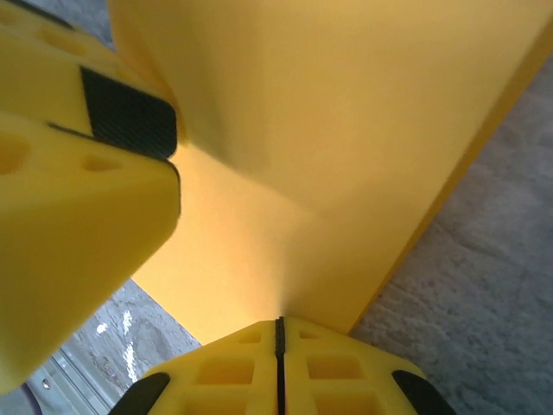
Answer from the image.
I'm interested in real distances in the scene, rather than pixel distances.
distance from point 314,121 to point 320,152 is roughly 0.6 cm
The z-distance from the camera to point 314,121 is 6.8 cm.
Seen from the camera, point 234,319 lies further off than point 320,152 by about 3.5 cm.
